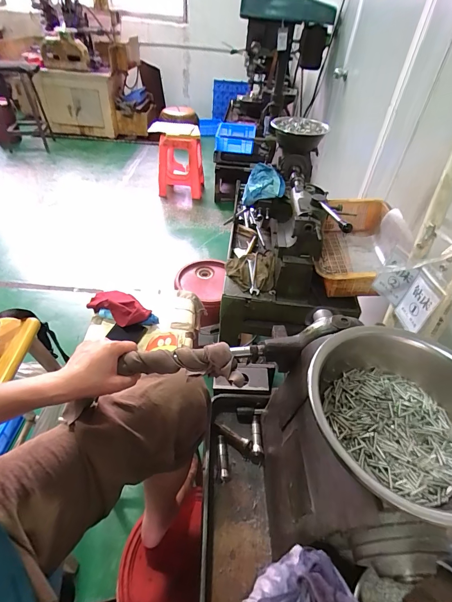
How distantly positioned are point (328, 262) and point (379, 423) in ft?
2.479

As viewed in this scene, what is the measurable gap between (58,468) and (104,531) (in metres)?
0.832

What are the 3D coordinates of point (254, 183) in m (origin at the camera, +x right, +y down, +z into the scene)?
(0.084, -0.348, 0.946)

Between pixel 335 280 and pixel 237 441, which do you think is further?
pixel 335 280

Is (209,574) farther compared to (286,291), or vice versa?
(286,291)

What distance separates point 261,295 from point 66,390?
0.561 metres

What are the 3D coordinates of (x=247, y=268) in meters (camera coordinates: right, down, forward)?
(0.062, -0.091, 0.907)

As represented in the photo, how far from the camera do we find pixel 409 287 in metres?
0.550

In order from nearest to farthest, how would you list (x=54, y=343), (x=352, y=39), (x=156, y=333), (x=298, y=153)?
(x=156, y=333)
(x=54, y=343)
(x=298, y=153)
(x=352, y=39)

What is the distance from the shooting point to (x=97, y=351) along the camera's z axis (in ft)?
1.387

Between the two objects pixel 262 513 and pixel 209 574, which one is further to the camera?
pixel 262 513

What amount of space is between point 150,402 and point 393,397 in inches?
13.25

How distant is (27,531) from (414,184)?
1598 mm

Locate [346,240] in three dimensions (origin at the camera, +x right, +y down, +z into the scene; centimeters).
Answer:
(41.4, -20.8, 110.0)

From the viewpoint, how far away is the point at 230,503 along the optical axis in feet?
1.721

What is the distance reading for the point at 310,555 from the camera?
1.033 ft

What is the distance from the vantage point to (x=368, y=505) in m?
0.295

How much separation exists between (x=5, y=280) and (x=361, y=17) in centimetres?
217.5

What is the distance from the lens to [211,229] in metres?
2.615

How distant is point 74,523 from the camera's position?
0.404 metres

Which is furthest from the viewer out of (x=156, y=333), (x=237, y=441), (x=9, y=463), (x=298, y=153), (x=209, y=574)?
(x=298, y=153)

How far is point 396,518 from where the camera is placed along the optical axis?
0.280 meters

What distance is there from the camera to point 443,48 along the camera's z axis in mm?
928
